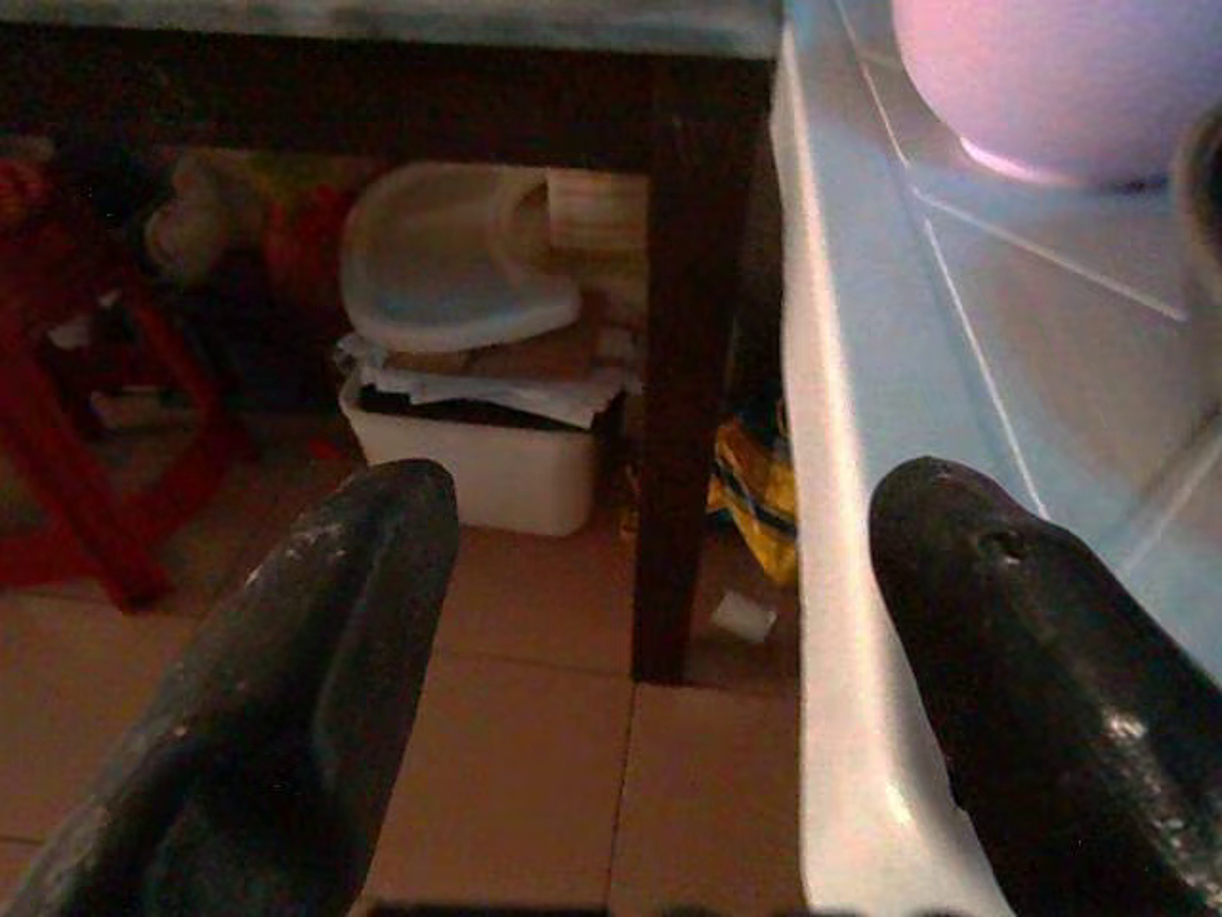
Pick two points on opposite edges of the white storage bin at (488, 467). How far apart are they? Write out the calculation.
Actual size ~ 28.5 cm
Endpoints: (355, 434), (592, 494)
Size in pixels = sqrt((592 - 355)**2 + (494 - 434)**2) = 244 px
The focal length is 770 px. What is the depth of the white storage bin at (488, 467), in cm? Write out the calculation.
Depth = focal length * actual size / size in pixels = 770 * 28.5 / 244 = 89.9 cm
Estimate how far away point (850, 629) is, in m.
0.119
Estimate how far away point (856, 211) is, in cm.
22.5
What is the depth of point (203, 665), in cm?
6.1
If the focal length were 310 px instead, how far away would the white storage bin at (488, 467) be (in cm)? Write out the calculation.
Depth = focal length * actual size / size in pixels = 310 * 28.5 / 244 = 36.2 cm
